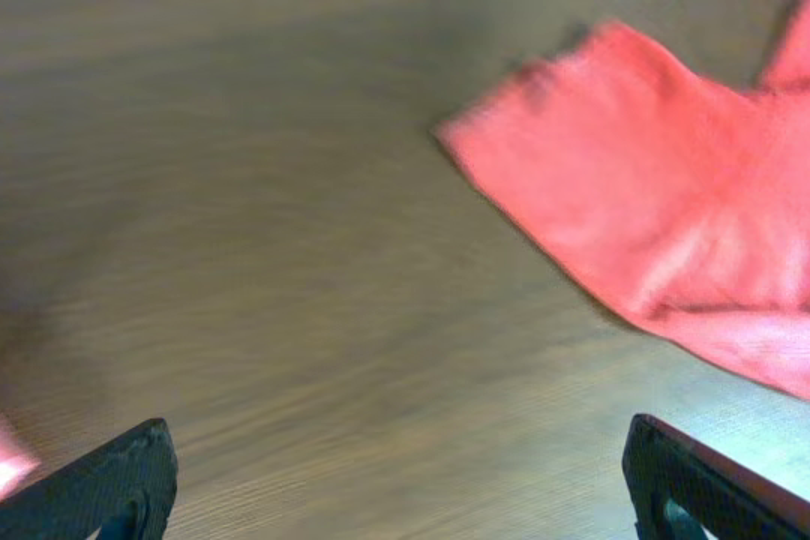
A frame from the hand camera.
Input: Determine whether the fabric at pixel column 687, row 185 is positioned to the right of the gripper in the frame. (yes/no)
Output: Yes
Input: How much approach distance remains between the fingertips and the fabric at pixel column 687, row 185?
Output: 26.2 centimeters
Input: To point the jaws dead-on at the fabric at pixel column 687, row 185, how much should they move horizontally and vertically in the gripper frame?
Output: 20.0 centimeters right and 2.3 centimeters down
